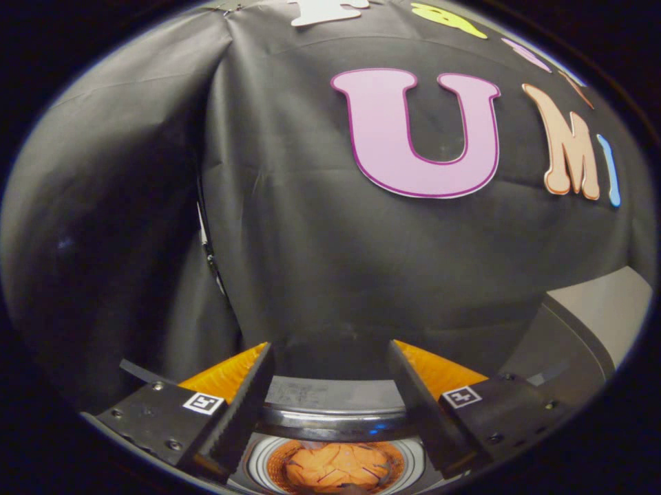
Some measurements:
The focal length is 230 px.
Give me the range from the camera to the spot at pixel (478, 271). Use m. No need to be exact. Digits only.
0.28
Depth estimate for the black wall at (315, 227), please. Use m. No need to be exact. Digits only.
0.29
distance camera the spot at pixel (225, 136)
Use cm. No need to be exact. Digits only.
25
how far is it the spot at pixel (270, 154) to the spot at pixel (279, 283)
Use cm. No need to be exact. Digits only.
20
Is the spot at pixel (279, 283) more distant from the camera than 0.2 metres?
yes
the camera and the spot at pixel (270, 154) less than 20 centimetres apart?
no
